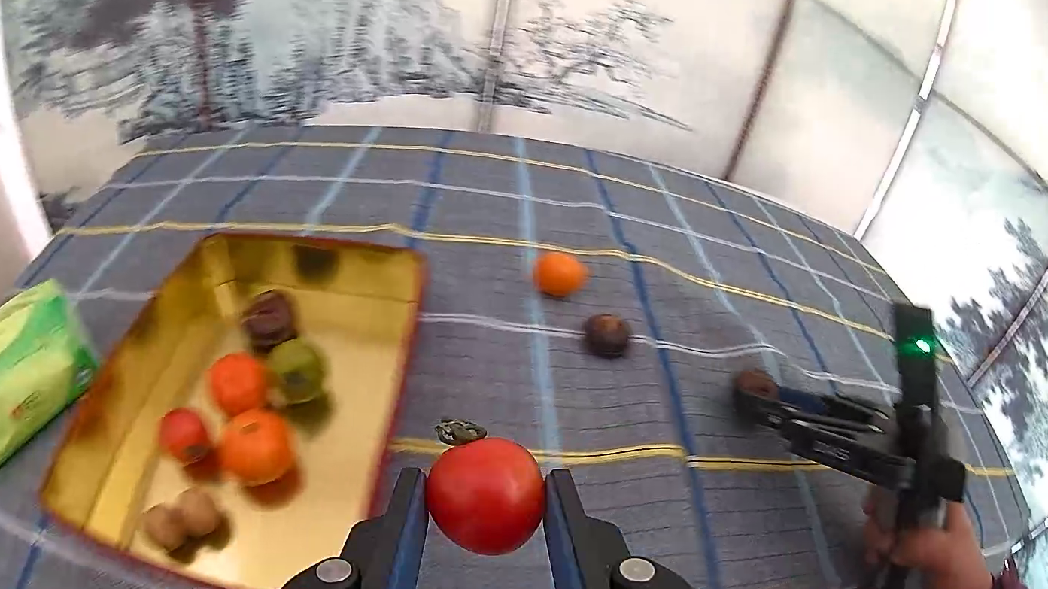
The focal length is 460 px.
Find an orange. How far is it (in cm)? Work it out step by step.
Location: (558, 275)
Edge pixels: (535, 263), (581, 286)
Span in pixels = √((581 − 535)² + (286 − 263)²) = 51 px
Real span ≈ 4.2 cm
Distance = focal length × real span ÷ span in pixels = 460 × 4.2 ÷ 51 = 37.9 cm
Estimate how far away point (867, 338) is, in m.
0.441
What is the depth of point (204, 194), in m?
0.429
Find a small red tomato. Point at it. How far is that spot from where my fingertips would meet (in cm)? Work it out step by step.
Where the fingertips would meet: at (485, 485), depth ≈ 13.1 cm
Small red tomato: at (483, 486), depth ≈ 10.8 cm
Forward = object depth − fingertip depth = 10.8 − 13.1 = -2.3 cm
Right of the fingertips ≈ -0.1 cm
Down from the fingertips ≈ -0.6 cm
Total distance = √(forward² + right² + down²) = √((-2.3)² + (-0.1)² + (-0.6)²) = 2.4 cm
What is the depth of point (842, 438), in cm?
20.1
